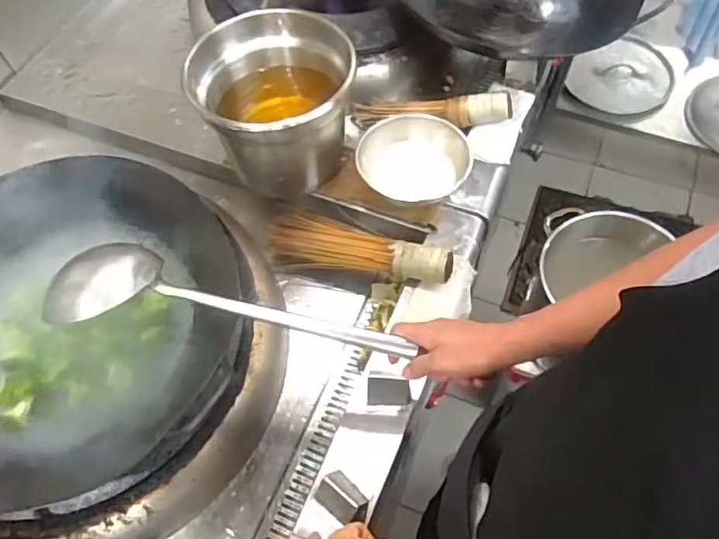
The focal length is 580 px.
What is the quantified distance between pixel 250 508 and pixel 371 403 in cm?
20.9

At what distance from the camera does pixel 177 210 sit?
30.30 inches

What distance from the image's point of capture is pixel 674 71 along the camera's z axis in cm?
183.9

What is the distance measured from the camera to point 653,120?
65.58 inches

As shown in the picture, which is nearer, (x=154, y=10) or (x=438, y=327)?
(x=438, y=327)

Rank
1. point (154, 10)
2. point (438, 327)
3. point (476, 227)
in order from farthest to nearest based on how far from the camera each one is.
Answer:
point (154, 10) → point (476, 227) → point (438, 327)

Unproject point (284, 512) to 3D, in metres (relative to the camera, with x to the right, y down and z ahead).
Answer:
(-0.097, 0.315, 0.763)

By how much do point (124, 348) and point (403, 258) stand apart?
0.38 metres

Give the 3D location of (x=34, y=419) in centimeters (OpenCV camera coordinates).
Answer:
(-37.3, 17.2, 67.2)

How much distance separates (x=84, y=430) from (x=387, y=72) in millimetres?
757

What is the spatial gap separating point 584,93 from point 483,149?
0.99 meters

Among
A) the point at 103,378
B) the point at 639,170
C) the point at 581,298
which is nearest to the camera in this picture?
the point at 581,298

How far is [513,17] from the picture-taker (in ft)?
3.49

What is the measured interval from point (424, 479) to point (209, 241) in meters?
0.98

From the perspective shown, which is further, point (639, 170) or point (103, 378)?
point (639, 170)

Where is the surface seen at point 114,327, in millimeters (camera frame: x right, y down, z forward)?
(-307, 73, 731)

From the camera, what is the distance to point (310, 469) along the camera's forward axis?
0.78 meters

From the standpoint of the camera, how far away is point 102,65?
44.82 inches

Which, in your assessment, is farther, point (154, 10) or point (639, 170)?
point (639, 170)

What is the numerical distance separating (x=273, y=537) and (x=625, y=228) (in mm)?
819

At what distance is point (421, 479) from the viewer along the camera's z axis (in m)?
1.49

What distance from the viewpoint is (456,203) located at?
914mm

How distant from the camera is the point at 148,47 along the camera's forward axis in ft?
3.91
